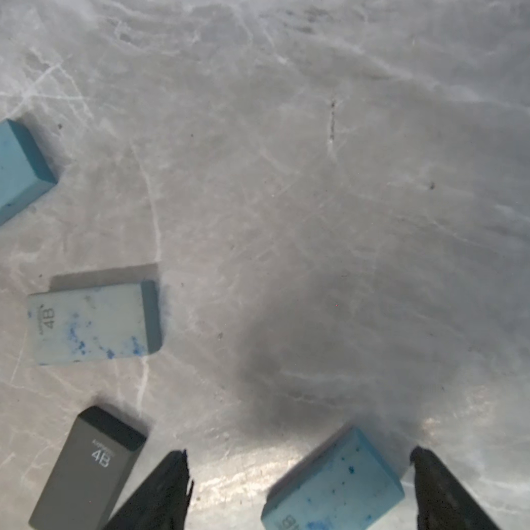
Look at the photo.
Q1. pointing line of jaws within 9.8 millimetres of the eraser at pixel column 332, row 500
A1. No.

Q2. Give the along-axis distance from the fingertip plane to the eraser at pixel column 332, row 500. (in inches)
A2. 0.2 inches.

